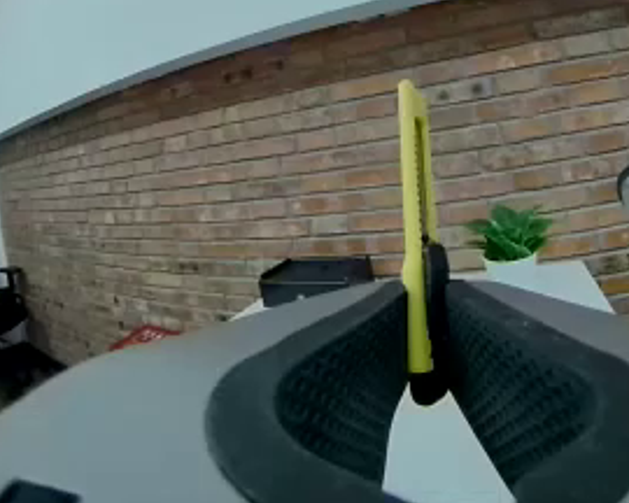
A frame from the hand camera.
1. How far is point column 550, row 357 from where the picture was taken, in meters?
Approximately 0.069 meters
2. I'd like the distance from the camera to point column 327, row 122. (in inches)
Approximately 36.3 inches
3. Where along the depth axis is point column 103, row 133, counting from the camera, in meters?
Approximately 1.424 meters
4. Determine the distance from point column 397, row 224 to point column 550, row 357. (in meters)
Approximately 0.872 meters
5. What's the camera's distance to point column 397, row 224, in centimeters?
Approximately 92.0 centimeters
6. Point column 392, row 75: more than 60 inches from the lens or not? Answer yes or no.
No
